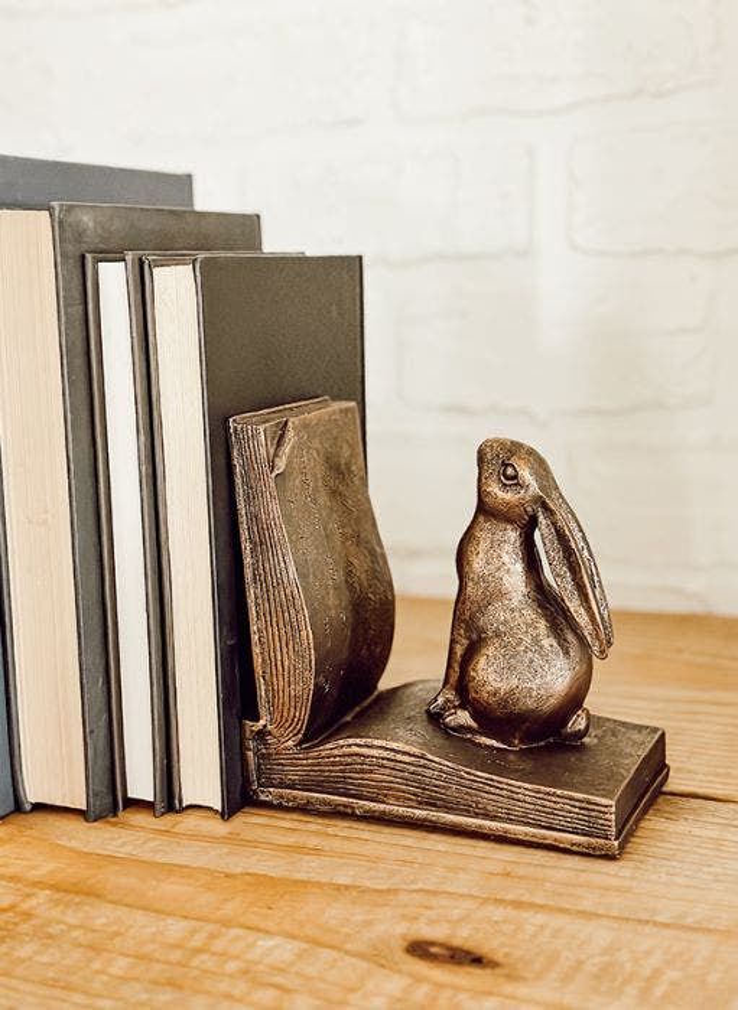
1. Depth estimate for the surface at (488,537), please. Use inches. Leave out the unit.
28.7
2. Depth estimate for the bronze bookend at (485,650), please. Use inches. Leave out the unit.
28.3
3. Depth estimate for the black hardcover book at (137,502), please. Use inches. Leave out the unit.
28.1
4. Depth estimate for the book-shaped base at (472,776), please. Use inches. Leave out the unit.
27.5
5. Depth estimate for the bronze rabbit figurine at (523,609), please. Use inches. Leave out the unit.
28.3
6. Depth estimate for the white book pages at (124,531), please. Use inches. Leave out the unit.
28.3
